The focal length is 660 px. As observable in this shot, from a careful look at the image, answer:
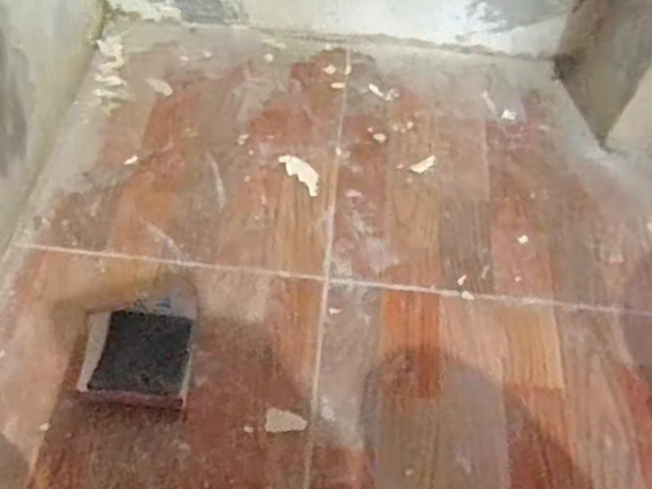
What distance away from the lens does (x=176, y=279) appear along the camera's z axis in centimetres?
64.9

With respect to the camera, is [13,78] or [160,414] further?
[13,78]

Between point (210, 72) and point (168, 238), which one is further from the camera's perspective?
point (210, 72)

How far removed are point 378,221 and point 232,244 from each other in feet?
0.518

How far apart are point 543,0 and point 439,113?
7.01 inches

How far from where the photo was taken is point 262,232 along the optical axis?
0.691 metres

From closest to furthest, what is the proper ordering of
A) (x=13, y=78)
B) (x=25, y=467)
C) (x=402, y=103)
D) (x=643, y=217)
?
(x=25, y=467) < (x=13, y=78) < (x=643, y=217) < (x=402, y=103)

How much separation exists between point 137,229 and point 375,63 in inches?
14.65

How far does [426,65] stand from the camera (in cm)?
82.6

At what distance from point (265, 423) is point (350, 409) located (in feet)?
0.250

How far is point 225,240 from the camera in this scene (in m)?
0.681

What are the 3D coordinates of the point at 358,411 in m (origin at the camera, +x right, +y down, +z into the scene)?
(0.029, 0.148, 0.588)

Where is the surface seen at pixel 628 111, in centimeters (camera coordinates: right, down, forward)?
(33.1, -14.6, 73.3)

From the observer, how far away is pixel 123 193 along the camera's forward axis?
2.322 ft

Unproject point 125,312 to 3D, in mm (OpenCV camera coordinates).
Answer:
(-187, 63, 609)

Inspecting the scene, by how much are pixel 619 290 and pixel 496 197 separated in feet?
0.514

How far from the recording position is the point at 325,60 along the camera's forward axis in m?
0.848

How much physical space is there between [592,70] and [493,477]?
488 millimetres

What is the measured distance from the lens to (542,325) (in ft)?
2.121

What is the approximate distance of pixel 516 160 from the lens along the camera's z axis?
30.07 inches

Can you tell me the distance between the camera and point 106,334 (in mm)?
601

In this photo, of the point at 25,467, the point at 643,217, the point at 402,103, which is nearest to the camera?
the point at 25,467

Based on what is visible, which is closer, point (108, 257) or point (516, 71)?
point (108, 257)
